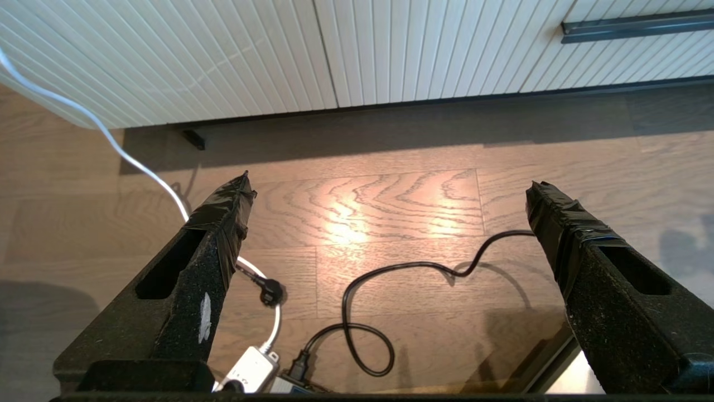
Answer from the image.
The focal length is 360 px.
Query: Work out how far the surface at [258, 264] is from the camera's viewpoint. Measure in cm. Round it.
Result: 69
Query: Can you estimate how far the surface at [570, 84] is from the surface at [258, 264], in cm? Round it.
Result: 63
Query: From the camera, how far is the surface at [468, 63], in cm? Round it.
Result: 53
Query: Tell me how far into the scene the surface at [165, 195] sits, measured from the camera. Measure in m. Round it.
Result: 0.74
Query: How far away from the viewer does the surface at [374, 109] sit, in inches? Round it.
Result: 30
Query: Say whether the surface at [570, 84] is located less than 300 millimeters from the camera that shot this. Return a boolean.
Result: false
